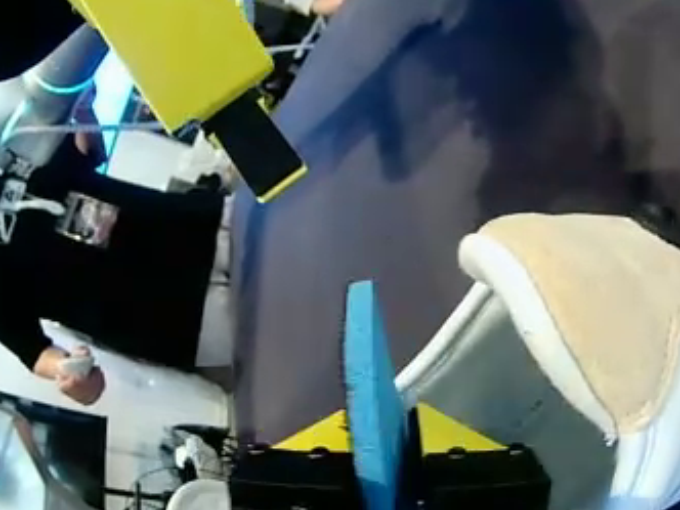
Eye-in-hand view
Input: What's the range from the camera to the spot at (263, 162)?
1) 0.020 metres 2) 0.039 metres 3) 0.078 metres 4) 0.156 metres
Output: 4
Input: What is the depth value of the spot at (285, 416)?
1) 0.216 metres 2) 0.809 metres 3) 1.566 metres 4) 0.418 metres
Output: 4
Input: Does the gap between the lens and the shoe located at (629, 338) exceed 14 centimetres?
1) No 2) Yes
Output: 1
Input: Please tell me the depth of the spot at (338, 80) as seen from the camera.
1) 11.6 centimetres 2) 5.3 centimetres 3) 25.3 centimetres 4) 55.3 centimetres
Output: 4
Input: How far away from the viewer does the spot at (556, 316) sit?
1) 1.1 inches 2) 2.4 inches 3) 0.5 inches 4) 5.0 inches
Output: 2
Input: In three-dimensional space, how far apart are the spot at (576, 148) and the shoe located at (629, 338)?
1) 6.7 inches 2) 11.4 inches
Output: 1
